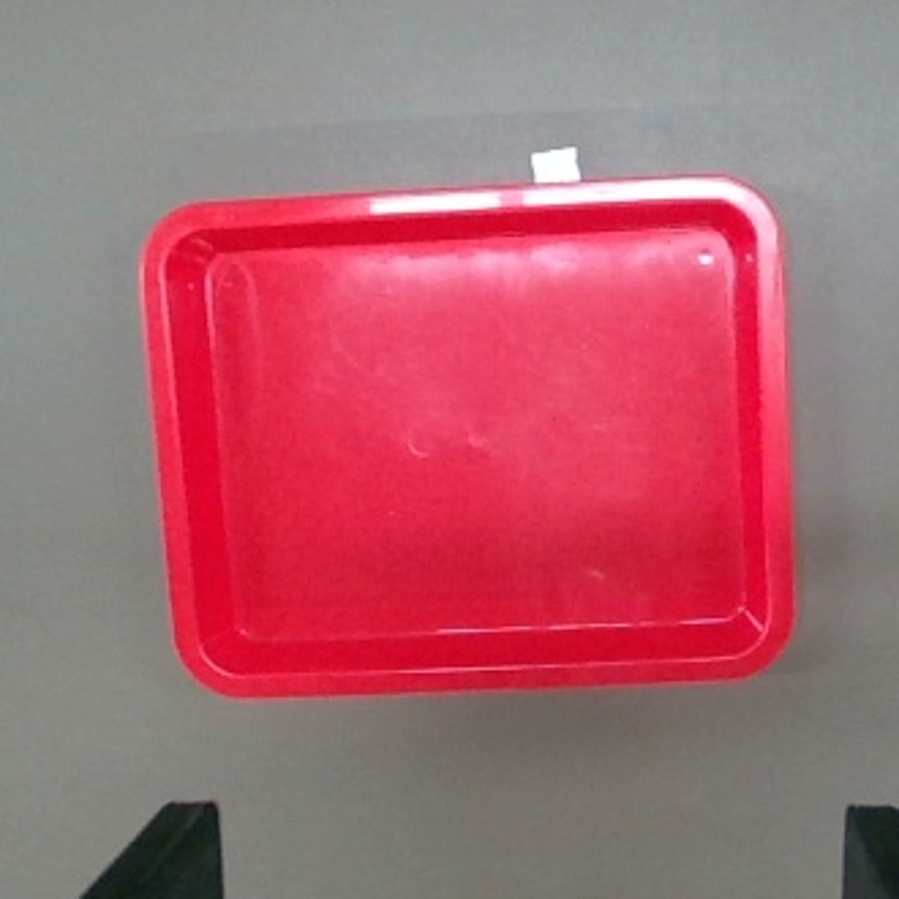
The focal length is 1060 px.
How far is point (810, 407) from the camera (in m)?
0.574
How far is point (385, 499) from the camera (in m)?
0.582
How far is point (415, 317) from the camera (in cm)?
57.1
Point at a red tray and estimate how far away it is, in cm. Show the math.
Pixel: (475, 423)
Endpoints: (160, 452), (786, 424)
Apparent size = sqrt((786 - 160)^2 + (452 - 424)^2) = 627 px
True size ≈ 33.0 cm
Depth = focal length * true size / apparent size = 1060 * 33.0 / 627 = 55.8 cm
